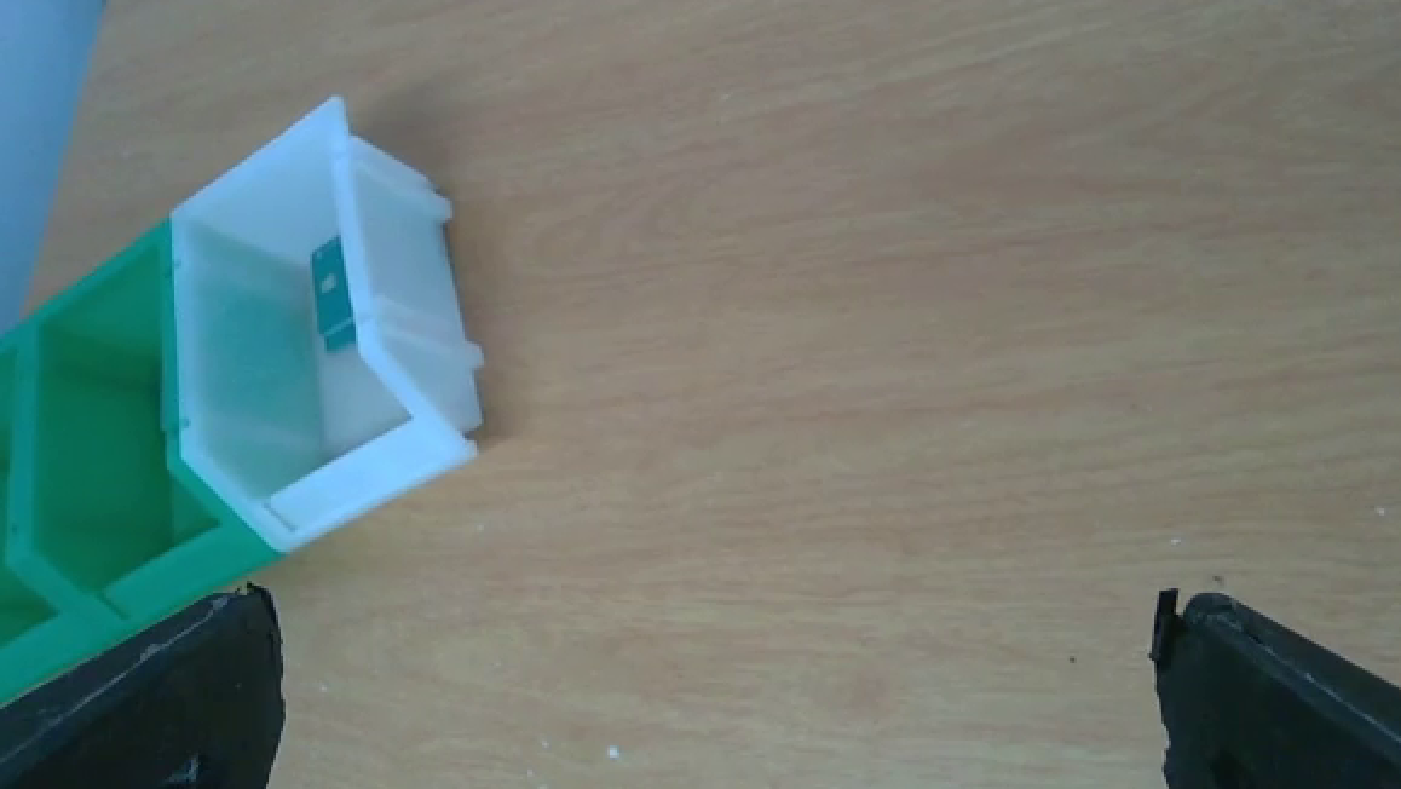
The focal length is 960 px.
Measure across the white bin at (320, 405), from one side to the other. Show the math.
True size ≈ 13.8 cm
Opposite edges: (179, 392), (447, 255)
Size in the image = √((447 - 179)² + (392 - 255)²) = 301 px
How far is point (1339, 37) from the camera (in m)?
0.329
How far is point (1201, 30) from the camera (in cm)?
35.3
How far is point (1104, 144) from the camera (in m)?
0.357
